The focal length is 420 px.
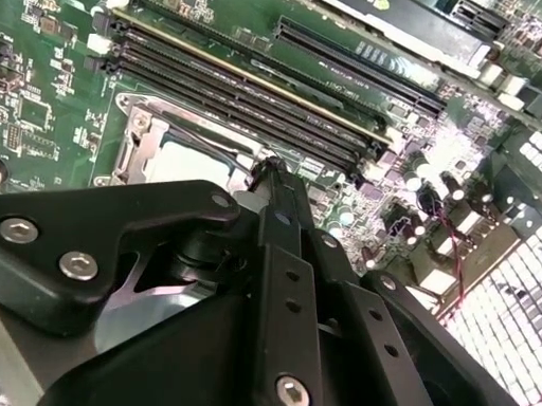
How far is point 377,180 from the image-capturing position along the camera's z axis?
0.22 m

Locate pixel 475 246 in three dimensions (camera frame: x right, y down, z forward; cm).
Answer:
(11.6, 2.5, 24.2)

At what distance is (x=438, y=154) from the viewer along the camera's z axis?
0.23m

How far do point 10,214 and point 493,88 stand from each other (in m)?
0.16

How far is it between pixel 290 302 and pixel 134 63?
16.9cm

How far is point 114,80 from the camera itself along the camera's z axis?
0.21 meters

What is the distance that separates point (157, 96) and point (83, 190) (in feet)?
0.46

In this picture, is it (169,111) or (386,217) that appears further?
(386,217)

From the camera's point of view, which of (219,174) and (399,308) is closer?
(399,308)

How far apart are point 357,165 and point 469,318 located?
3.98 inches

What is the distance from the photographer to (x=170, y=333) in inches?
2.86

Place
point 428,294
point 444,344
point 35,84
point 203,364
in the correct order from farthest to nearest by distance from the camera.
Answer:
point 428,294, point 35,84, point 444,344, point 203,364

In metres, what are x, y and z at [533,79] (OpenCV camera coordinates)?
(0.126, -0.059, 0.210)

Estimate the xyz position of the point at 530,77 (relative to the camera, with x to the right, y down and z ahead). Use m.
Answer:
(0.125, -0.060, 0.209)

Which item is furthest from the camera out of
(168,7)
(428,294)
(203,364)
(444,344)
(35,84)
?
(428,294)

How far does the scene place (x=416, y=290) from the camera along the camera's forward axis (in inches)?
9.65

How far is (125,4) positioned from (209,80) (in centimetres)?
5.0

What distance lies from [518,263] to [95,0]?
242mm

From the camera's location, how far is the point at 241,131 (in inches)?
8.92

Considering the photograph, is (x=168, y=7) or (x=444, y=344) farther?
(x=168, y=7)

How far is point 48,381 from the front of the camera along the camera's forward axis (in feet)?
0.20

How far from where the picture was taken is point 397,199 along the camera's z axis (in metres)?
0.25

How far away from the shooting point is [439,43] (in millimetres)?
135
